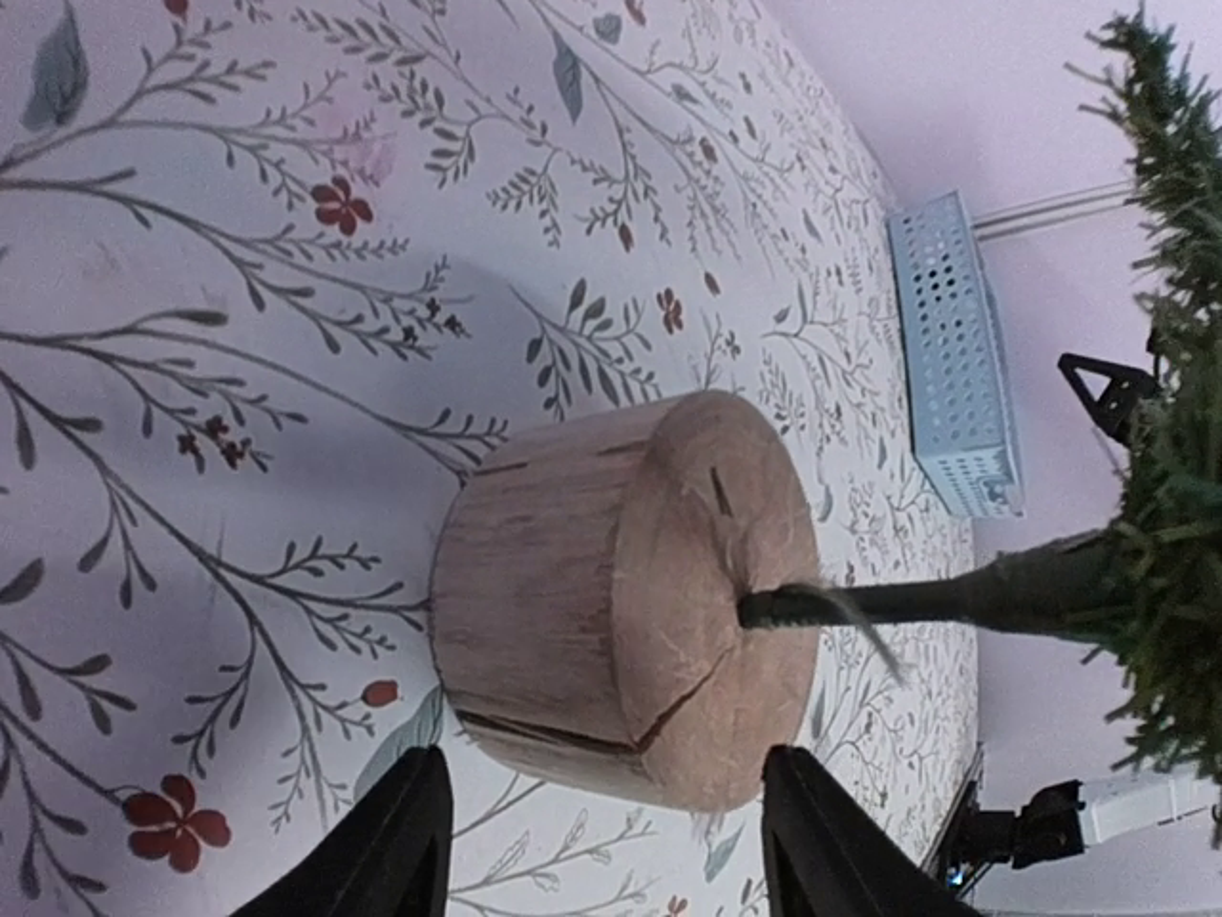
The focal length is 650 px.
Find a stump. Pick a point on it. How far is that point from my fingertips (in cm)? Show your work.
Where the fingertips would meet: pixel (607, 779), depth ≈ 9.4 cm
Stump: pixel (611, 593), depth ≈ 10.6 cm
Forward = object depth - fingertip depth = 10.6 - 9.4 = 1.2 cm
Right of the fingertips ≈ 0.1 cm
Down from the fingertips ≈ -2.8 cm
Total distance = sqrt(forward^2 + right^2 + down^2) = sqrt(1.2^2 + 0.1^2 + (-2.8)^2) = 3.0 cm
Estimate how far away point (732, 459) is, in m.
0.140
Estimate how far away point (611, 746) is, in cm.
10.7
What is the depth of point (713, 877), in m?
0.200
